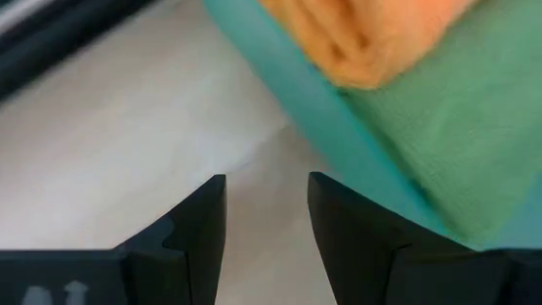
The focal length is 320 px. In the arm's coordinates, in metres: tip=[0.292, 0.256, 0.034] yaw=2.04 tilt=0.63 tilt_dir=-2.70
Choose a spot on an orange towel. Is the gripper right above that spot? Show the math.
Orange towel: at (390, 2)
Going straight down, the gripper lands at: (257, 196)
Error right in the image ≈ 0.034 m
Error up in the image ≈ 0.049 m
Image right, in the arm's axes = (cos(yaw), sin(yaw)) = (cos(2.04), sin(2.04)) = (-0.452, 0.892)
Image up, in the arm's axes = (-sin(yaw), cos(yaw)) = (-0.892, -0.452)
Move = error right * image right + error up * image up = 0.034 * (-0.452, 0.892) + 0.049 * (-0.892, -0.452) = (-0.059, 0.008) m
Target = tip + move = (0.292, 0.256) + (-0.059, 0.008) = (0.233, 0.264) m
Distance to move = sqrt((-0.059)^2 + 0.008^2) = 0.060 m
Lined up (within 0.02 m)? 0.060 >= 0.02, so no
